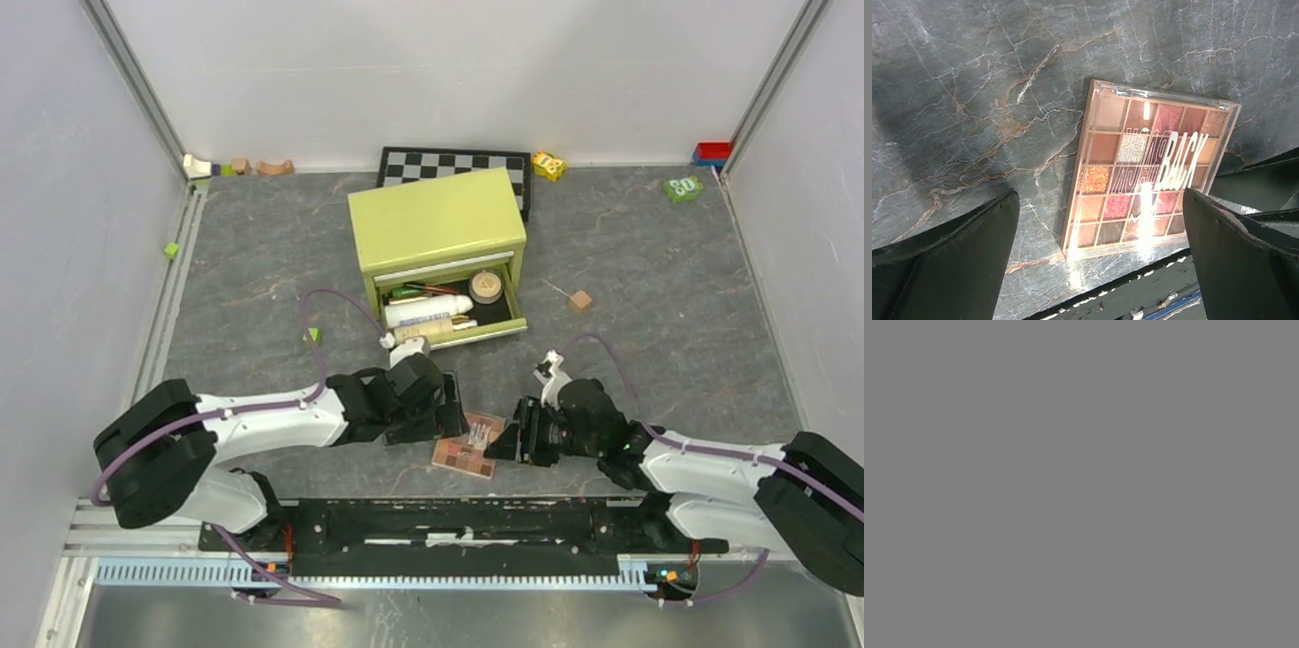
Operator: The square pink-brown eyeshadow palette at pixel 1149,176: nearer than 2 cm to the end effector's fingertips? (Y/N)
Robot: N
